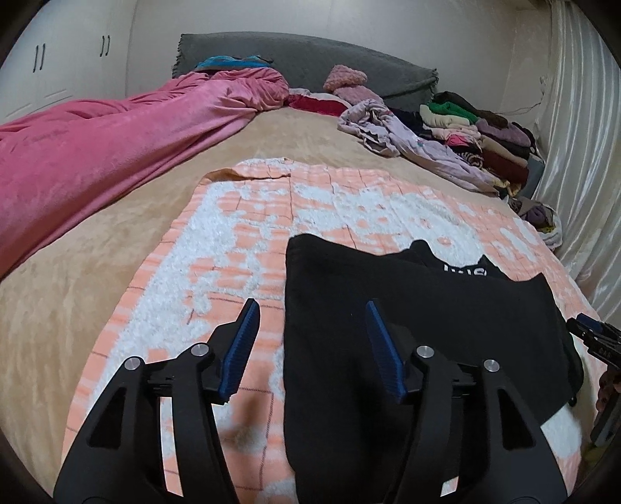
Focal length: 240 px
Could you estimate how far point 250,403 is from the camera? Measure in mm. 135mm
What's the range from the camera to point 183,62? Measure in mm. 1300mm
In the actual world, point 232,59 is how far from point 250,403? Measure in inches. 77.3in
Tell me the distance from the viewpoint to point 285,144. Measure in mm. 632mm
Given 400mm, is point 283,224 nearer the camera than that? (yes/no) yes
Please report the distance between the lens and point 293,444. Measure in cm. 10.3cm
